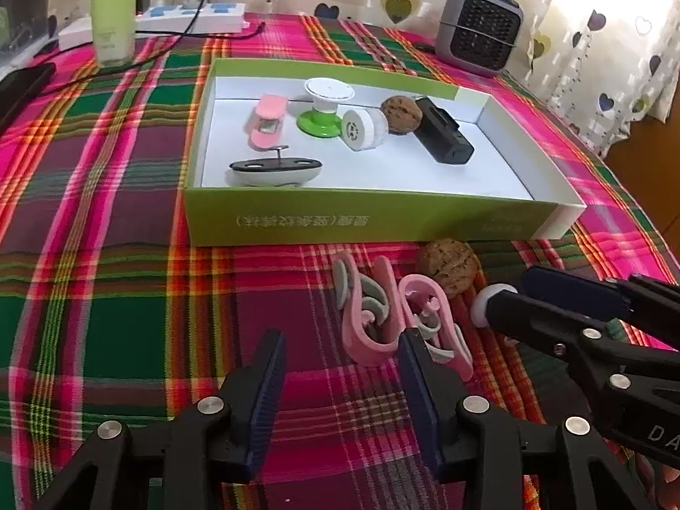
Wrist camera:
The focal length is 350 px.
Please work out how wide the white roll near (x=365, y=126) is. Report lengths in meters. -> approximately 0.030 m
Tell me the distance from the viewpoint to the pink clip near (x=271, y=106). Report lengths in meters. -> approximately 0.196 m
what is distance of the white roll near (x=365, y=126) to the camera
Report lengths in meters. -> approximately 0.204 m
